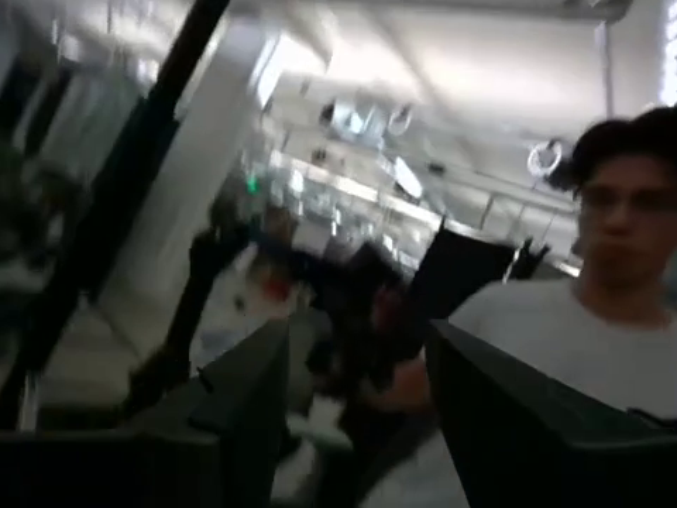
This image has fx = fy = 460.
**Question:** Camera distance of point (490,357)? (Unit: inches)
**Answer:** Around 3.3 in.

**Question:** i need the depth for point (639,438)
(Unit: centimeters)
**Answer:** Around 5.7 cm.

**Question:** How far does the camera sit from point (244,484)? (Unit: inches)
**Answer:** Around 2.6 in.

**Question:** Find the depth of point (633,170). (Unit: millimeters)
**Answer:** Around 533 mm.

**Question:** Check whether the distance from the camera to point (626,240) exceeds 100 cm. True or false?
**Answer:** False.

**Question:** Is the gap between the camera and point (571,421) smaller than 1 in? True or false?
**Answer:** False.

